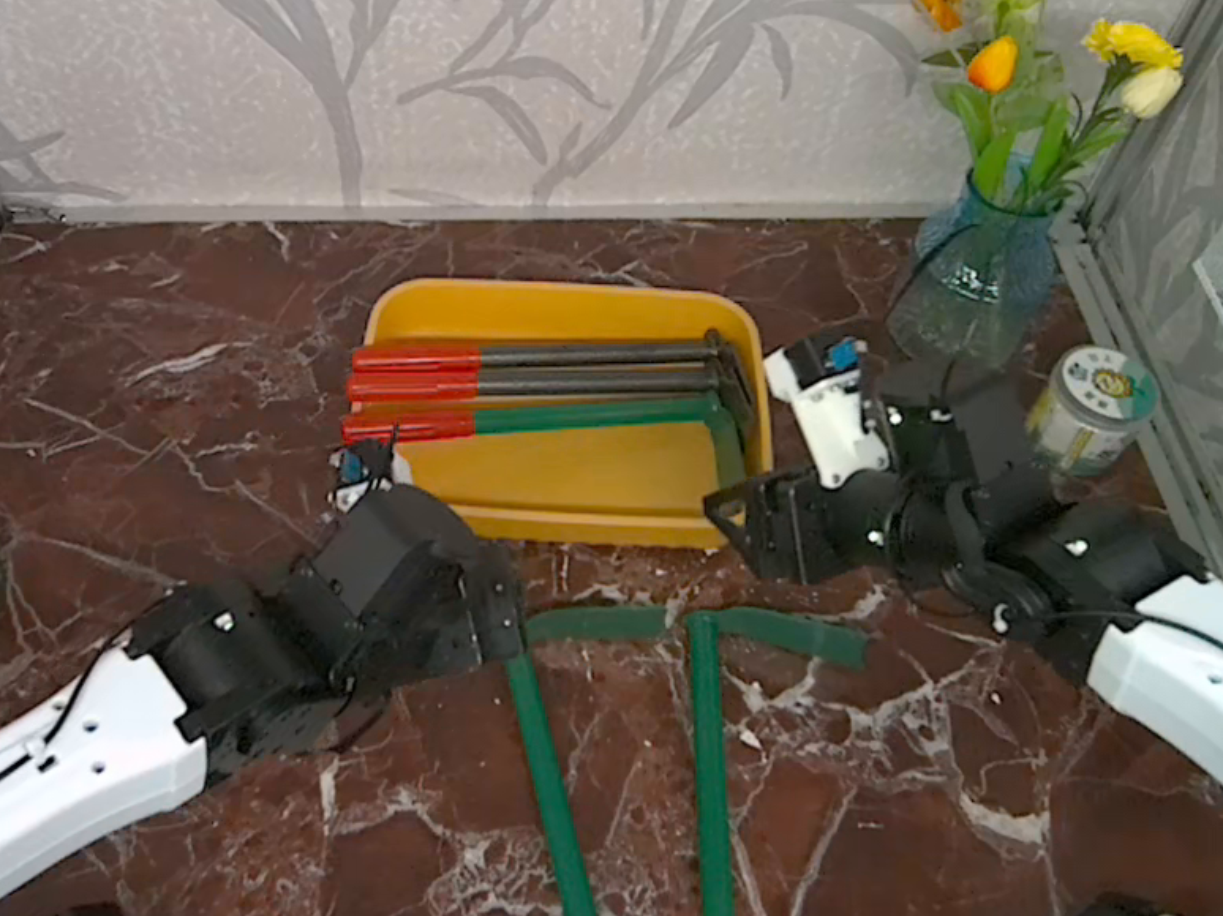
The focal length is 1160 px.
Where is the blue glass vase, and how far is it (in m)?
(977, 281), 1.019 m
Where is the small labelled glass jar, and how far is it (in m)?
(1086, 412), 0.976 m
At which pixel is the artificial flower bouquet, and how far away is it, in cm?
(1029, 127), 96.6 cm
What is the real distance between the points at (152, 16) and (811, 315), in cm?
69.6
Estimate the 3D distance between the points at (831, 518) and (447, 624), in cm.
23.7
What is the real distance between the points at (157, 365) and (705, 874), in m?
0.658
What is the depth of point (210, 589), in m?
0.553
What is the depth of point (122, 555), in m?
0.986
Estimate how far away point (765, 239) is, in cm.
121.8
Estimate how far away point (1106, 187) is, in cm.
123.0
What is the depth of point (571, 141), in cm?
121.3
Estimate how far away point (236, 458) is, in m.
1.050
